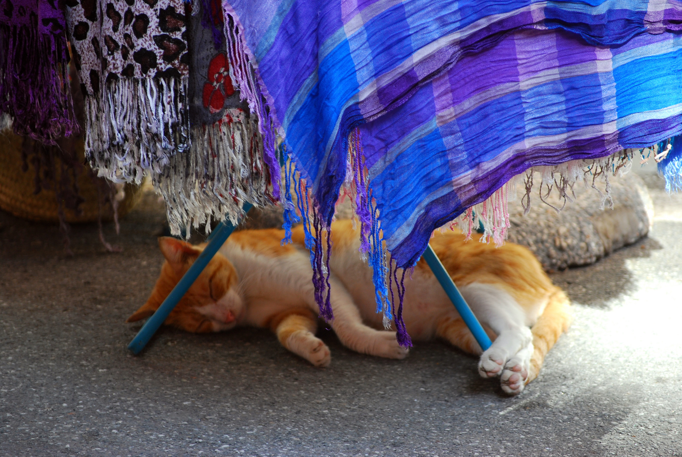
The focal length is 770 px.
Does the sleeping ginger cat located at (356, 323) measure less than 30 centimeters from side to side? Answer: Yes
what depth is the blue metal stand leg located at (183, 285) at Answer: 79.0 centimeters
